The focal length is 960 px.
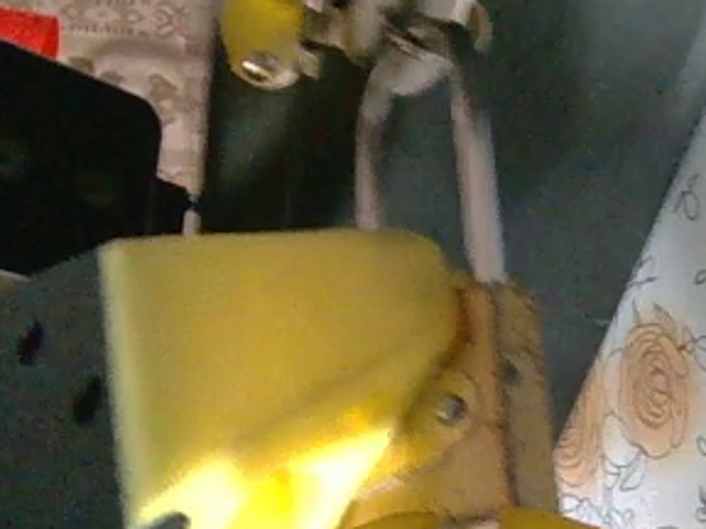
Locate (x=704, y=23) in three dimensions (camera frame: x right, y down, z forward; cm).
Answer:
(5.8, -4.0, 15.2)

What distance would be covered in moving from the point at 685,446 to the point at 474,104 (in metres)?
0.080

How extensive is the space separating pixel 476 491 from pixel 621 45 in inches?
3.33

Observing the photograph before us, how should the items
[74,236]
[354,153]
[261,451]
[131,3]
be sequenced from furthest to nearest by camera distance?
[131,3] → [74,236] → [354,153] → [261,451]

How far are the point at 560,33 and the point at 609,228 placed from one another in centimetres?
4.8

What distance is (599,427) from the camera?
0.207 m

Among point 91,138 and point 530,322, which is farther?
point 91,138

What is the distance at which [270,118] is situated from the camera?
0.474 feet

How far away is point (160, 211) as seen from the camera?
0.195m

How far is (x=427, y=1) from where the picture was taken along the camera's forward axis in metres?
0.131

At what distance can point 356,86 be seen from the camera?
0.142 m

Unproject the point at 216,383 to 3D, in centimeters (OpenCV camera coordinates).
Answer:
(-1.4, 1.2, 10.0)

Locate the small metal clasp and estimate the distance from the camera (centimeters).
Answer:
(425, 1), 13.1 centimeters

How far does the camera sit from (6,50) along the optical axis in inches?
6.83

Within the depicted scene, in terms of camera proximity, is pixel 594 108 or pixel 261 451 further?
pixel 594 108

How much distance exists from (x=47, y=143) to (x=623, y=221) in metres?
0.108

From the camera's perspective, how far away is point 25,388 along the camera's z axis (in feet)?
0.388

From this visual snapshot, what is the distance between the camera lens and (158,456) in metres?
0.097
